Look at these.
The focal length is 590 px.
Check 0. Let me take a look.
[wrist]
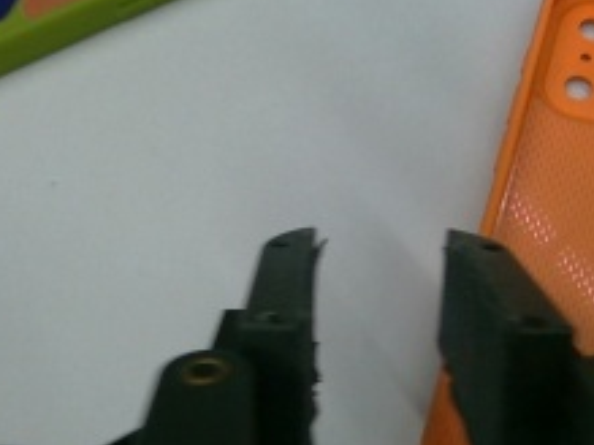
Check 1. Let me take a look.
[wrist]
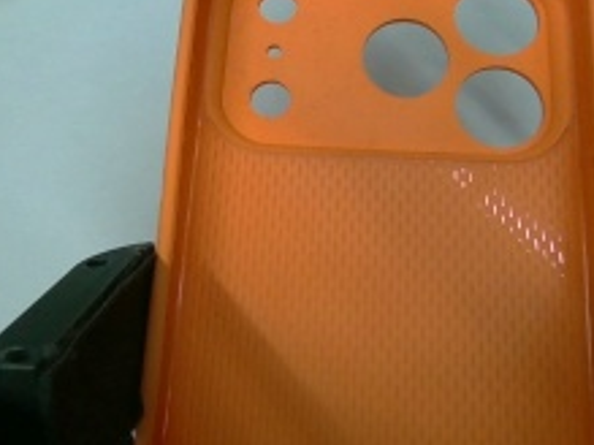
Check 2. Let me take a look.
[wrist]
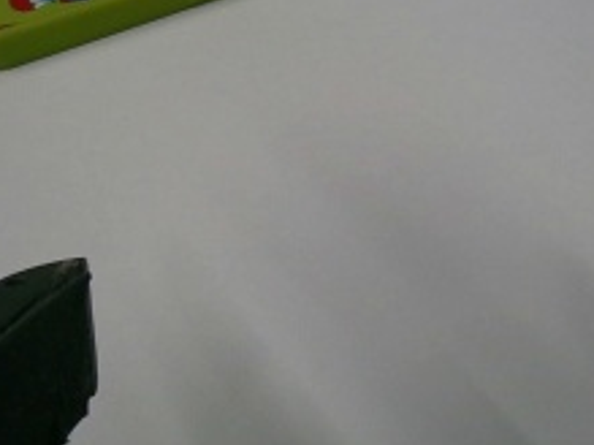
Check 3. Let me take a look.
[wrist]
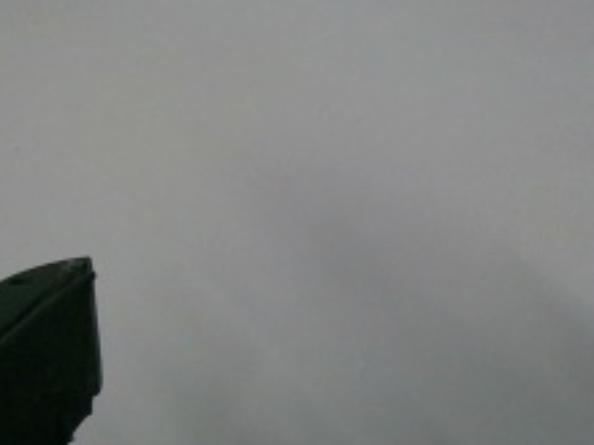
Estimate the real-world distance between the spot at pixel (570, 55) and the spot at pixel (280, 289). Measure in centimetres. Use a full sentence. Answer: The straight-line distance between the spot at pixel (570, 55) and the spot at pixel (280, 289) is 14.0cm.
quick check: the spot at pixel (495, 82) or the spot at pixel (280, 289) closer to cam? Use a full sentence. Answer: Looking at the spot at pixel (495, 82) and the spot at pixel (280, 289), the camera sits closer to the spot at pixel (280, 289).
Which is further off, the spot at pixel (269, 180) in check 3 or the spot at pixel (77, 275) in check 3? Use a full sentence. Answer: When the spot at pixel (269, 180) in check 3 and the spot at pixel (77, 275) in check 3 are compared by camera distance, the farther is the spot at pixel (269, 180) in check 3.
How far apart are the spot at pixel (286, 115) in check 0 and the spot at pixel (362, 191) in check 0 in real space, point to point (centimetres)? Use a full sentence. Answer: The spot at pixel (362, 191) in check 0 lies at a distance from the spot at pixel (286, 115) in check 0 of about 3.4cm.
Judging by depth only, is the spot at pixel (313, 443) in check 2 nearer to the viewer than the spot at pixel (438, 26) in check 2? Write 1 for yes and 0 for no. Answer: 1
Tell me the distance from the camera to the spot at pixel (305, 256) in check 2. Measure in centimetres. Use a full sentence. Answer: The spot at pixel (305, 256) in check 2 lies at roughly 15.8cm from the camera.
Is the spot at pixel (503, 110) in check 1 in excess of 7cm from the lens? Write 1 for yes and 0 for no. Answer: 1
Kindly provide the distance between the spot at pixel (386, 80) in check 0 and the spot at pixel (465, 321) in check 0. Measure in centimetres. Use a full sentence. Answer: The estimated distance from the spot at pixel (465, 321) in check 0 to the spot at pixel (386, 80) in check 0 is 10.4cm.
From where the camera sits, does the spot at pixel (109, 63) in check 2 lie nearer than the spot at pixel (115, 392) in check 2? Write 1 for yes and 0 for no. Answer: 0
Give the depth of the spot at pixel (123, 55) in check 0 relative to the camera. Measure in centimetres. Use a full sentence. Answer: The range from the camera to the spot at pixel (123, 55) in check 0 is 19.6cm.
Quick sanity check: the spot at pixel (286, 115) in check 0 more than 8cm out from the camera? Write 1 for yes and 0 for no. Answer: 1
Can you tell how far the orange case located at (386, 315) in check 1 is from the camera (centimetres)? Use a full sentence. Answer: By my estimate, the orange case located at (386, 315) in check 1 is 8.6cm from the camera.
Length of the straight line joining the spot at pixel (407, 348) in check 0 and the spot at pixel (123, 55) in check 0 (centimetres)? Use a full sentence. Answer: Taking depth into account, the spot at pixel (407, 348) in check 0 and the spot at pixel (123, 55) in check 0 are 13.1cm apart.
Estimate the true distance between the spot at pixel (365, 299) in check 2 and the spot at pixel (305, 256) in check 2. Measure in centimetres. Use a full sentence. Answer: The estimated distance from the spot at pixel (305, 256) in check 2 to the spot at pixel (365, 299) in check 2 is 2.1cm.
